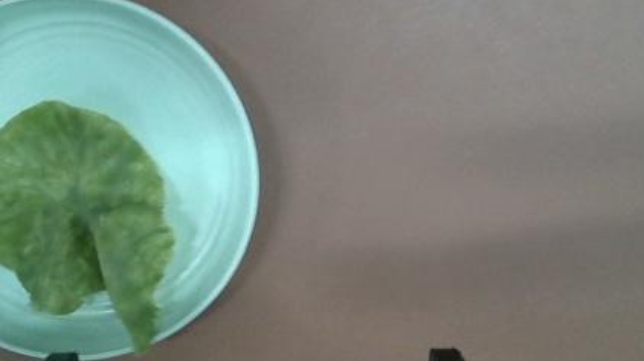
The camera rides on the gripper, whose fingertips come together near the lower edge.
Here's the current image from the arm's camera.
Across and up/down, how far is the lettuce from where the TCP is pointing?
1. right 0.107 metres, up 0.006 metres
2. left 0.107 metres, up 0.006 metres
2. left 0.107 metres, up 0.006 metres
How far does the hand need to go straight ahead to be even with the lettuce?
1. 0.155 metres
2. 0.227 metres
1. 0.155 metres
